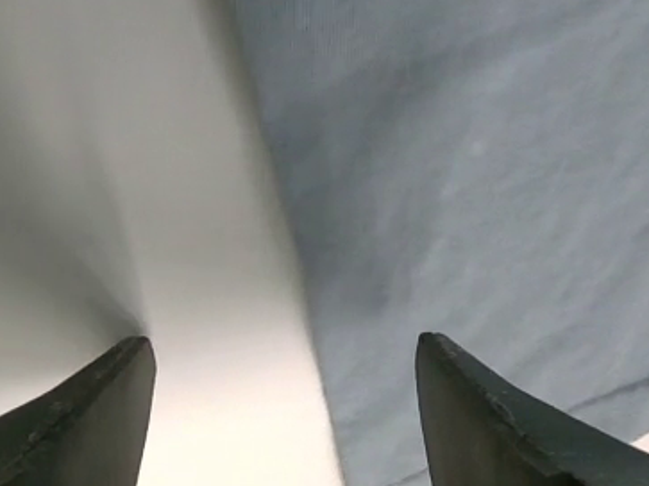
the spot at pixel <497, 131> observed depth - 143mm.
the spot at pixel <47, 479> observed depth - 83mm.
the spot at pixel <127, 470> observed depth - 126mm.
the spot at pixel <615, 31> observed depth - 140mm.
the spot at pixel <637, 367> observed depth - 210mm.
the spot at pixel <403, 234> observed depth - 150mm.
